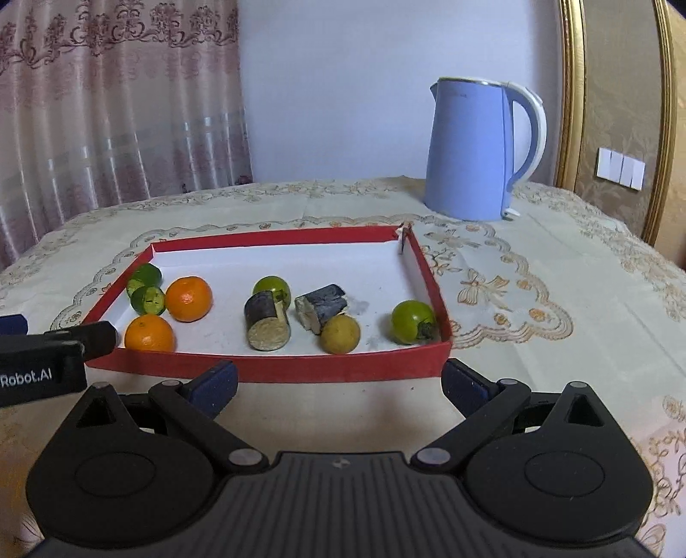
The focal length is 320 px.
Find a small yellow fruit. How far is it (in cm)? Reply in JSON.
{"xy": [341, 330], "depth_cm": 22.8}
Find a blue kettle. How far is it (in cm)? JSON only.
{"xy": [472, 177], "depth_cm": 44.6}
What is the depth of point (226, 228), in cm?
46.2
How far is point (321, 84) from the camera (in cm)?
102.9
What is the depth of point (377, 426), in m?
0.187
